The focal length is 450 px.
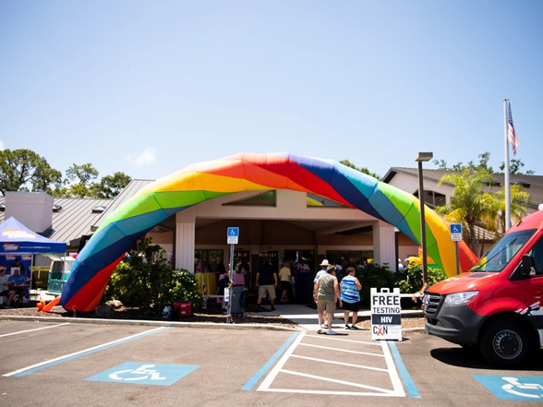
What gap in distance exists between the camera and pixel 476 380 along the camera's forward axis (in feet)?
20.7

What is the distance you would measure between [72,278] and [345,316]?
7.95m

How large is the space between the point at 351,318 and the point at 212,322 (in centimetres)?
420

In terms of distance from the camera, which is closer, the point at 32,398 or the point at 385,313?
the point at 32,398

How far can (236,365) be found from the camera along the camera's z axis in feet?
23.8

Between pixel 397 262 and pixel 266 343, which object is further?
pixel 397 262

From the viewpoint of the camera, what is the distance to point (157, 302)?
13.3 metres

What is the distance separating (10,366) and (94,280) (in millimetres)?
6215

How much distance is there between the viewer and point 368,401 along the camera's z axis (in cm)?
537

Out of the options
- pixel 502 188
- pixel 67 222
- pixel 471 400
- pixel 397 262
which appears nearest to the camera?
pixel 471 400

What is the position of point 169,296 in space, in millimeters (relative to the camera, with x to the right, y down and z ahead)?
(-3033, 2775, 13309)

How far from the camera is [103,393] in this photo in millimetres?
5626

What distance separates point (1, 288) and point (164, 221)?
6.25 metres

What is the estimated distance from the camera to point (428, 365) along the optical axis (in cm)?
737

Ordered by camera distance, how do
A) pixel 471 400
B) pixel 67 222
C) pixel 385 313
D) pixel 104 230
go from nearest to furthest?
pixel 471 400, pixel 385 313, pixel 104 230, pixel 67 222

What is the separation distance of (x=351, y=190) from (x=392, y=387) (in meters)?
8.50

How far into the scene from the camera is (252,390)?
5791mm

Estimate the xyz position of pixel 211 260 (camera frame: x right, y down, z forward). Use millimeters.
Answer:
(-3094, 2933, 22875)

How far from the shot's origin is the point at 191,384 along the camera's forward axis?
19.9ft

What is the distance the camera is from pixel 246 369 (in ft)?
22.9

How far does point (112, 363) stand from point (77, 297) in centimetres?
665

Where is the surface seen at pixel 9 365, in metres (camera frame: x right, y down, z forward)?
(-4.10, 2.55, 7.06)

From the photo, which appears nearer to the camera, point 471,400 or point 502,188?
point 471,400
